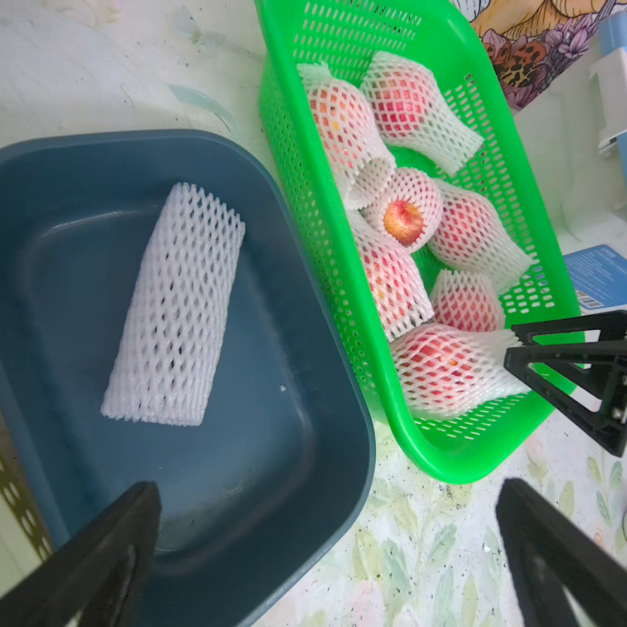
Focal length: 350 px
Does the tub located at <5, 178> appear on the left or right relative to the tool tip?
=> Left.
How much approach distance remains between the fingertips and the tub located at <5, 178>?
=> About 4.4 in.
Self-check: in my camera frame, up or down to aim at the tub located at <5, 178>?
=> Up, as the camera sees it.
